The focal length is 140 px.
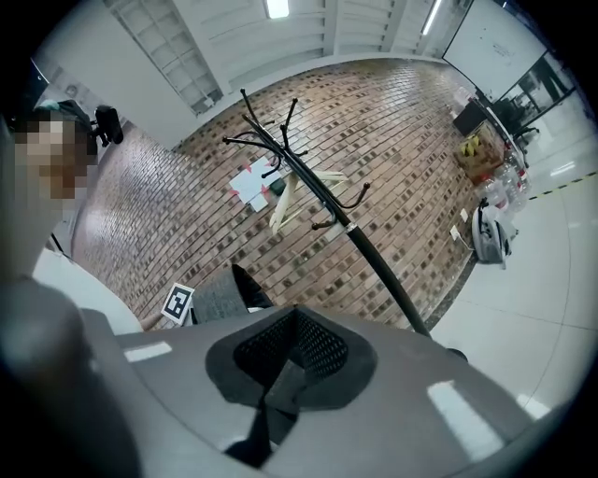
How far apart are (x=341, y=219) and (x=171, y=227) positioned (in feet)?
3.835

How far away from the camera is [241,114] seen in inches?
36.35

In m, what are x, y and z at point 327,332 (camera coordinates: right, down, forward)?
(0.015, 0.053, 0.069)

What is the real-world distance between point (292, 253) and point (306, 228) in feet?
0.533

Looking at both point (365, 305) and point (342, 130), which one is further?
point (342, 130)

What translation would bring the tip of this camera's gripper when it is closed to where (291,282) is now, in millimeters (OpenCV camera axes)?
(-40, 199, 662)

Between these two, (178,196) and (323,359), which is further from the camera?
(178,196)

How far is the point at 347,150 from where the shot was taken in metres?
0.830

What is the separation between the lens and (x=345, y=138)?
2.758 feet

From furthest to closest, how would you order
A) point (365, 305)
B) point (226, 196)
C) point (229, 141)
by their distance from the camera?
point (226, 196), point (365, 305), point (229, 141)

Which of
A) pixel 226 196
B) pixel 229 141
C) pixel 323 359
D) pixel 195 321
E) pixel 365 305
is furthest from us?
pixel 226 196

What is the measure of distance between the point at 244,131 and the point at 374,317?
5.177 feet

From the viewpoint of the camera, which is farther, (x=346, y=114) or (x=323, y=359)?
(x=346, y=114)

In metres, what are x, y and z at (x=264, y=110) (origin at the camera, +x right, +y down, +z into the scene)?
(-0.284, -1.043, 0.910)

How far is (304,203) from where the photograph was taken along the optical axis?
80.7cm

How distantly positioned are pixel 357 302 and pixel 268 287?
0.518m

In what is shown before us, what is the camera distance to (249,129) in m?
0.894

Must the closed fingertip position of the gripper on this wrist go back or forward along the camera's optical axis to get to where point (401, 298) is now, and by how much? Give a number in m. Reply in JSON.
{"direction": "forward", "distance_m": 0.313}

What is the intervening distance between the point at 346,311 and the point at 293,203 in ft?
2.297

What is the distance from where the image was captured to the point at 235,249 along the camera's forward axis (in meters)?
0.803

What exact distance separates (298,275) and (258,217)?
414mm

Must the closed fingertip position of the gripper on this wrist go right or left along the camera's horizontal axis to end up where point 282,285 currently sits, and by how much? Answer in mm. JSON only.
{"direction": "left", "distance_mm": 88}

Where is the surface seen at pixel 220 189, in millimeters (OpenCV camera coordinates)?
(-534, -320, 851)

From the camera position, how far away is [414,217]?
30.04 inches

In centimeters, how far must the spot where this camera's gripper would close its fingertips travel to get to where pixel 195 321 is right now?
18.4

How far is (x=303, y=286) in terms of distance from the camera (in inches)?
30.05

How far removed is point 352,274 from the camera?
755 mm
